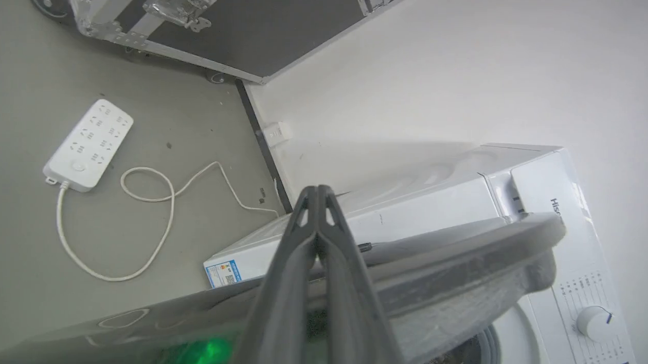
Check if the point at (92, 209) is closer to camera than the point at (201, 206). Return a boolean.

true

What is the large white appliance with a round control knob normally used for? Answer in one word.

Laundry

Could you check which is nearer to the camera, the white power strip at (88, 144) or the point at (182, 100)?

the white power strip at (88, 144)

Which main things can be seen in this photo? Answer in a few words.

Washing machine, power strip, cable, dark case, gripper

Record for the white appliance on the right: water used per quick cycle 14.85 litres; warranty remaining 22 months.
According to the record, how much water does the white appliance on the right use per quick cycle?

It uses 14.85 litres of water per quick cycle.

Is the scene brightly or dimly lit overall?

The scene is fairly brightly lit overall.

